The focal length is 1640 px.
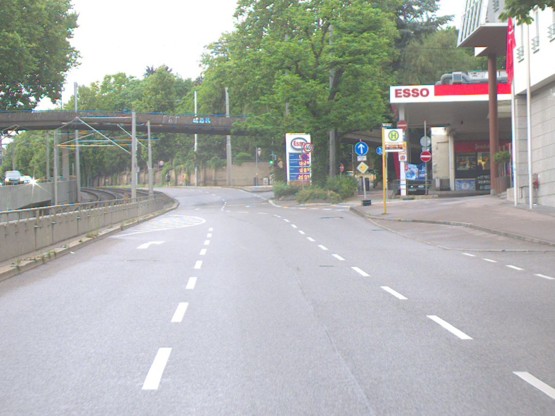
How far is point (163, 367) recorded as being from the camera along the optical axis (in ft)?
43.7

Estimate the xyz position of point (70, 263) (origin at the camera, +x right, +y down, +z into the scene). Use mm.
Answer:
(-3749, 992, 29730)

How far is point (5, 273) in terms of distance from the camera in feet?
82.1

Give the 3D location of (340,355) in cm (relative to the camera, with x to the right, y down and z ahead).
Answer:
(56, 130, 1462)

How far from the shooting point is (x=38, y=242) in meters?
33.3

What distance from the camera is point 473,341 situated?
15.7m

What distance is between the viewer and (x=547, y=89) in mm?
65328

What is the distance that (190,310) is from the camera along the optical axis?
64.3ft

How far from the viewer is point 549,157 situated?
65.1 meters

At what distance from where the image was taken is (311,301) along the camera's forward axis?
20.5 m

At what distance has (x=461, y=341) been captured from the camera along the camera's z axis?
15.8m
